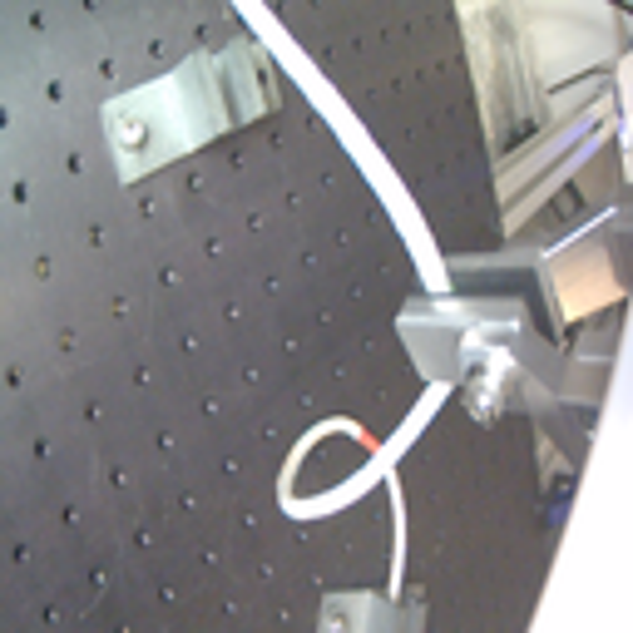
In this picture, how far from the camera is the surface at (210, 447)? about 235 millimeters
Depth reading at the surface at (205, 338)? about 233 millimeters
How much distance separates the camera from the surface at (610, 61)? about 801 millimeters
